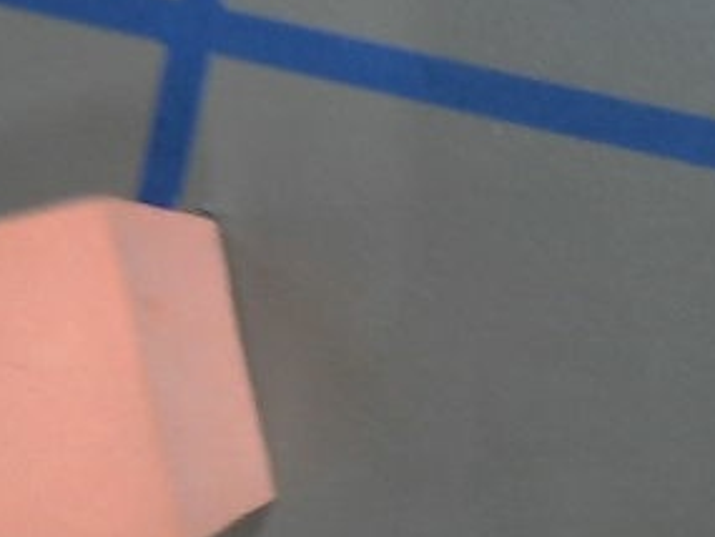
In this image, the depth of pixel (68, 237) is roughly 202 mm.
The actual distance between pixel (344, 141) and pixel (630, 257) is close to 66 mm.
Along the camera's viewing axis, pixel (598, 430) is 243 mm out.
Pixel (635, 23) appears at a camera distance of 242 mm.
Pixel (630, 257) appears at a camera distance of 242 mm.
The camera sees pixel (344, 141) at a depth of 255 mm.
